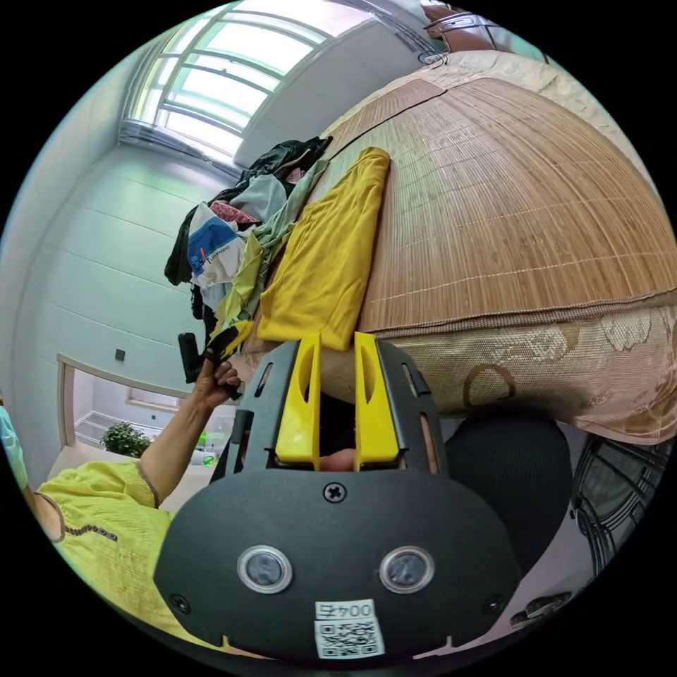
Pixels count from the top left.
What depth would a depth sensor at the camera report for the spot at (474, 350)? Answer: 0.15 m
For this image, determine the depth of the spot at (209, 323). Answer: 1.03 m
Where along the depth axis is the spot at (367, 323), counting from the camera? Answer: 0.25 m
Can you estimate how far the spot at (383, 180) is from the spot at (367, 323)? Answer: 0.30 m
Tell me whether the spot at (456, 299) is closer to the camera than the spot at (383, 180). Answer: Yes
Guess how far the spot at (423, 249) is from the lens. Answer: 0.22 m
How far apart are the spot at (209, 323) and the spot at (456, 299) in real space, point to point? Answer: 1.25 m
